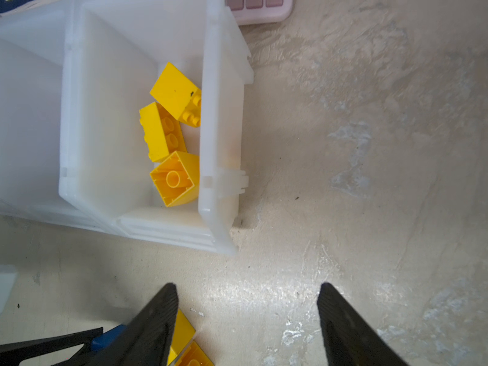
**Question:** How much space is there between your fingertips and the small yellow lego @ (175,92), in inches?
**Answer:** About 6.3 inches from the small yellow lego @ (175,92).

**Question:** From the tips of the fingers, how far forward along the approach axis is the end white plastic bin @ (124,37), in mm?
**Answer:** I'd say 152 millimeters.

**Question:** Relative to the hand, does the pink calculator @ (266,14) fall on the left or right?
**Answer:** Right, I think.

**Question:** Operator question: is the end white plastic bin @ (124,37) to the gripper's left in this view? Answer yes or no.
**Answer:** yes

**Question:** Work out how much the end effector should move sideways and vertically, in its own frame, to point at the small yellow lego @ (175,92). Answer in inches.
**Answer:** To center the small yellow lego @ (175,92) on the tool axis, the gripper moves 2.4 inches left and 2.8 inches up.

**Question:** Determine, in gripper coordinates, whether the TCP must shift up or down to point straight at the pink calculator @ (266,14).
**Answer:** In the gripper's frame, the vertical direction toward the pink calculator @ (266,14) is up.

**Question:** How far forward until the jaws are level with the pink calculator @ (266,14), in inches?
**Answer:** 6.1 inches forward.

